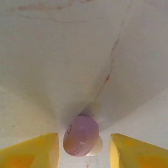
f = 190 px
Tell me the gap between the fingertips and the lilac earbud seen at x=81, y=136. The fingertips are 10 millimeters from the lilac earbud seen at x=81, y=136.
